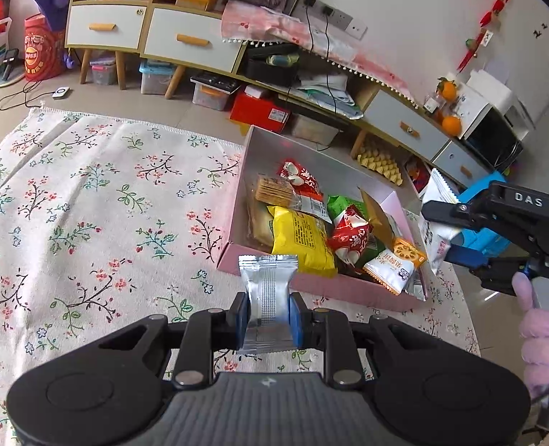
> Range to the point at 389,137? [centimetres] Return JSON.
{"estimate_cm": 108.3}
> What is the depth separation between the point at 342,56 and the point at 474,295, the farther of the two? [centimetres] Return JSON.
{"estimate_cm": 19.4}
> How far away from the viewer does the point at 85,351 sit? [centimetres] Return JSON.
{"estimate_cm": 5.7}
> Which sits closer to the camera, the point at 245,377 or the point at 431,316, in this frame? Return JSON.
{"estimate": "point at 245,377"}
> The point at 475,345: less than 20 cm from camera? Return JSON.
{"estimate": false}
> Next, the distance between the point at 474,295 and the point at 431,316. [centimetres] Return JSON.
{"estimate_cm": 108.1}
